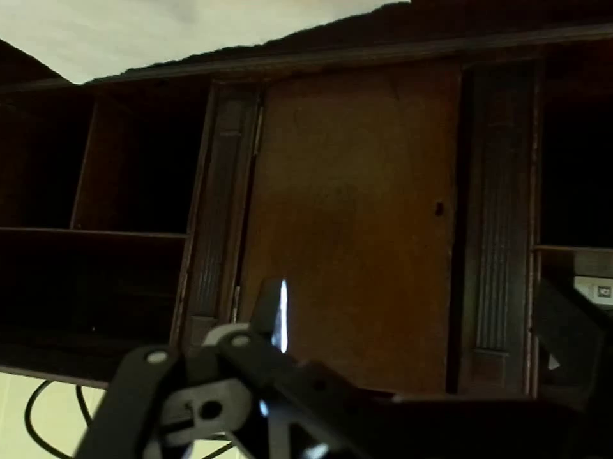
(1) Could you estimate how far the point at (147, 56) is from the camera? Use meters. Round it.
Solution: The range from the camera to the point at (147, 56) is 0.38 m.
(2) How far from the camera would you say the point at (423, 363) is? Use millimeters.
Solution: The point at (423, 363) lies at roughly 279 mm from the camera.
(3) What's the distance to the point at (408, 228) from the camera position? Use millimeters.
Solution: The distance from the camera to the point at (408, 228) is 298 mm.
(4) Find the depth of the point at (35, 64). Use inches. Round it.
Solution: From where the picture was taken, the point at (35, 64) is about 16 in away.
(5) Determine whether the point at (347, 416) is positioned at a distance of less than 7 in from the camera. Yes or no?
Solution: yes
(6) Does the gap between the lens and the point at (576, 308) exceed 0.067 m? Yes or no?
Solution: yes
